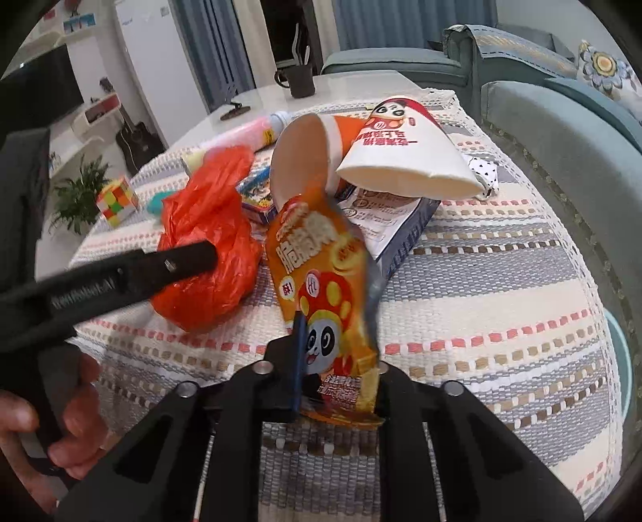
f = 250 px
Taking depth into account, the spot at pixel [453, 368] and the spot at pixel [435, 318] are 3.3 cm apart.
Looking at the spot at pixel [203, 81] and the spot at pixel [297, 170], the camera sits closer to the spot at pixel [297, 170].
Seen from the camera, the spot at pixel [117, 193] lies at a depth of 28.1 cm.
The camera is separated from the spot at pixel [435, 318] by 13.3 cm.
